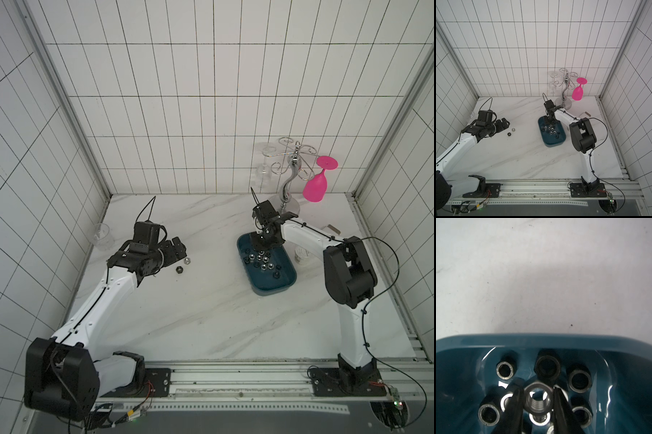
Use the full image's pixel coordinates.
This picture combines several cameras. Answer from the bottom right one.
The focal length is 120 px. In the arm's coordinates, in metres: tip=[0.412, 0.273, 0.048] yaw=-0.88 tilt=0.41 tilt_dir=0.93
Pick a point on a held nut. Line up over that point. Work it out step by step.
Held nut: at (538, 398)
Going straight down, the gripper lands at: (540, 394)
Error right in the image ~ -0.002 m
Error up in the image ~ -0.005 m
Image right, in the arm's axes = (cos(yaw), sin(yaw)) = (cos(-0.88), sin(-0.88)) = (0.637, -0.771)
Image up, in the arm's axes = (-sin(yaw), cos(yaw)) = (0.771, 0.637)
Move = error right * image right + error up * image up = -0.002 * (0.637, -0.771) + (-0.005) * (0.771, 0.637) = (-0.005, -0.002) m
Goal = tip + move = (0.412, 0.273) + (-0.005, -0.002) = (0.407, 0.271) m
Length of the move = sqrt((-0.005)**2 + (-0.002)**2) = 0.005 m
Already lined up (within 0.02 m)? 0.005 < 0.02, so yes
